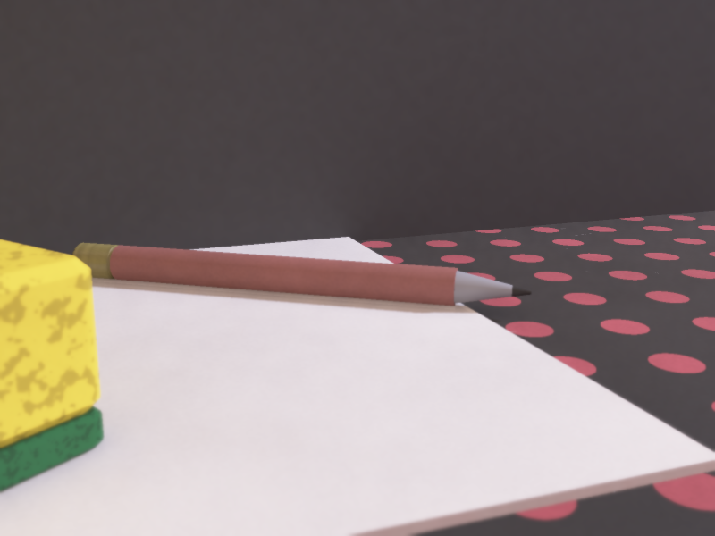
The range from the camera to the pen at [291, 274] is 0.20 meters.
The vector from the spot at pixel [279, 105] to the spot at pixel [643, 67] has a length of 0.16 meters.
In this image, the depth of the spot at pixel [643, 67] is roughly 0.32 meters.
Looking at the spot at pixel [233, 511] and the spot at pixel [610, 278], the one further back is the spot at pixel [610, 278].
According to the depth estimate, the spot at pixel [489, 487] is 0.11 meters from the camera.
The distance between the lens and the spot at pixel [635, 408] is 0.13 meters.
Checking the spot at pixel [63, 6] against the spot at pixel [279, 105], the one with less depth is the spot at pixel [63, 6].
